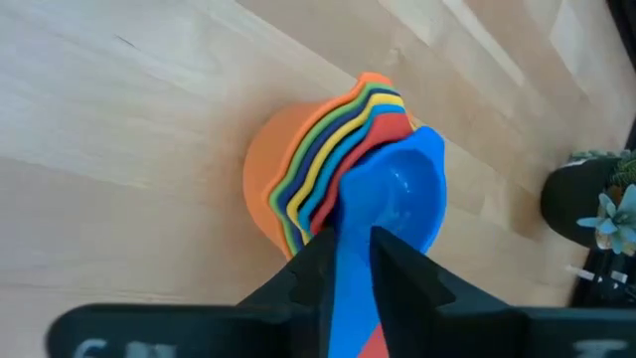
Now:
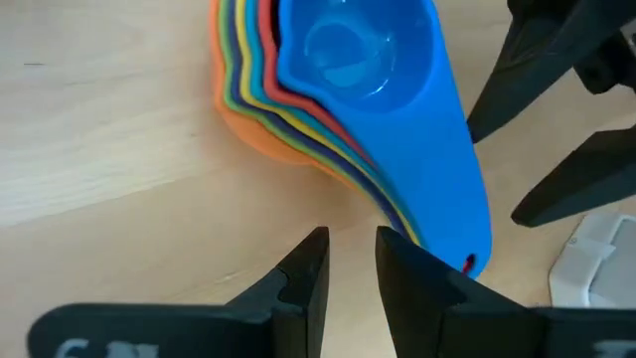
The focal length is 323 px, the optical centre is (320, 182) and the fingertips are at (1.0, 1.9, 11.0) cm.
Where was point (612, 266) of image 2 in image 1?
out of view
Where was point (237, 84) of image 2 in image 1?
[288, 197]
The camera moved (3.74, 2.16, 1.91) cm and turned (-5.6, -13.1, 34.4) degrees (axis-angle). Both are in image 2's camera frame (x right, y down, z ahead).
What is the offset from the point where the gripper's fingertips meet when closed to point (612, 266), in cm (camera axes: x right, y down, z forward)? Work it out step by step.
Match in image 1: out of view, so can't triangulate
Estimated depth ≈ 21.8 cm
Right of the camera ≈ 20.0 cm
Down from the camera ≈ 5.7 cm
Offset = (right, down, depth) − fingertips = (20.0, 5.7, 21.8) − (1.0, 1.9, 11.0) = (19.0, 3.8, 10.8) cm
Is that point where the fingertips would close? no
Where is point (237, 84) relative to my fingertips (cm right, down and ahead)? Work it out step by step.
Match in image 1: (288, 197)
Lens distortion: small
Corrected for the turn = (288, 197) rotated by (5.6, 13.1, -34.4) degrees = (363, 161)
Disparity in x = 363 − 237 = 126 px
Pixels from centre = 363 − 320 = 43 px
Depth = (focal length × move right − pixels from centre × move ahead) / disparity = (323 × 3.74 − 43 × 1.91) / 126 = (1208.02 − 82.13) / 126 = 1125.89 / 126 = 8.9 cm
Right of the camera = (x − centre x) × depth / focal length = (237 − 320) × 8.9 / 323 = -2.3 cm
Down from the camera = (y − centre y) × depth / focal length = (84 − 182) × 8.9 / 323 = -2.7 cm
Offset = (right, down, depth) − fingertips = (-2.3, -2.7, 8.9) − (1.0, 1.9, 11.0) = (-3.3, -4.6, -2.1) cm
Is that point where the fingertips would close? no
